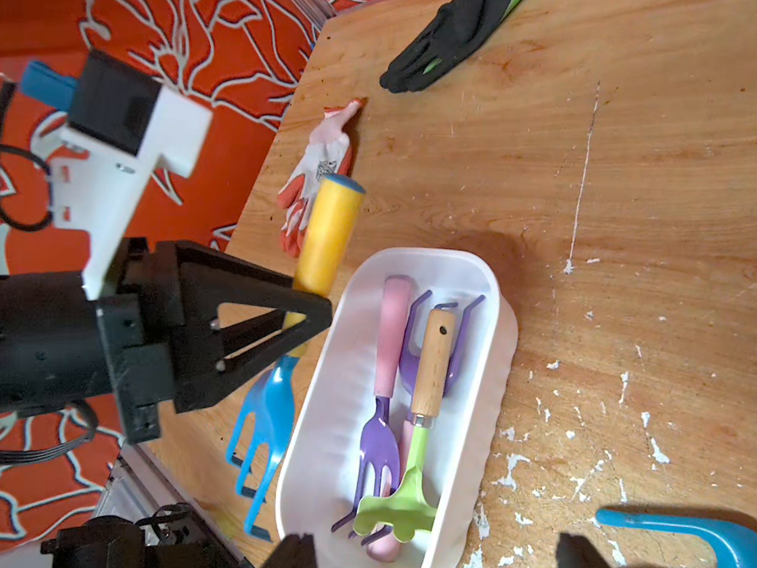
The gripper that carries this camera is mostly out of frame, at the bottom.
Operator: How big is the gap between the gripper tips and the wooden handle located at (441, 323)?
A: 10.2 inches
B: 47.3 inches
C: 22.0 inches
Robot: A
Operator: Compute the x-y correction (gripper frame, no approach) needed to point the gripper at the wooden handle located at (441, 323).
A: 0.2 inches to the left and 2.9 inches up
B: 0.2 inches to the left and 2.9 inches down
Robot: B
